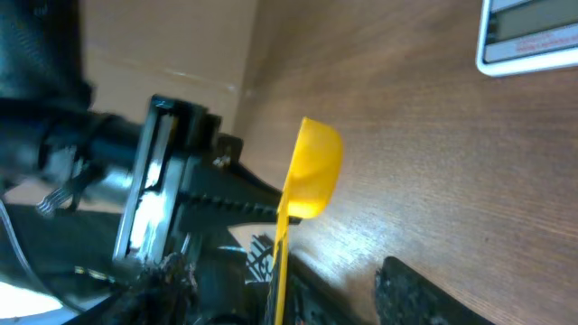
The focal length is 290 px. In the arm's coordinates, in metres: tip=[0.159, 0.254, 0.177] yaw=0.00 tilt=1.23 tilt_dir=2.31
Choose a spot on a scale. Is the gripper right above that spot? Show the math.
Scale: at (528, 27)
Where the gripper would land: (560, 269)
Gap right in the picture ≈ 0.029 m, ignoring height (the point only appears left of the landing spot because of the viewpoint)
Gap up in the picture ≈ 0.155 m
Picture right, in the arm's axes = (cos(yaw), sin(yaw)) = (cos(0.00), sin(0.00)) = (1.000, 0.000)
Picture up, in the arm's axes = (-sin(yaw), cos(yaw)) = (0.000, 1.000)
Move = gap right · picture right + gap up · picture up = 0.029 · (1.000, 0.000) + 0.155 · (0.000, 1.000) = (0.029, 0.155) m
Target = tip + move = (0.159, 0.254) + (0.029, 0.155) = (0.188, 0.409) m
Length of the move = √(0.029² + 0.155²) = 0.158 m
Lined up (within 0.02 m)? 0.158 ≥ 0.02, so no
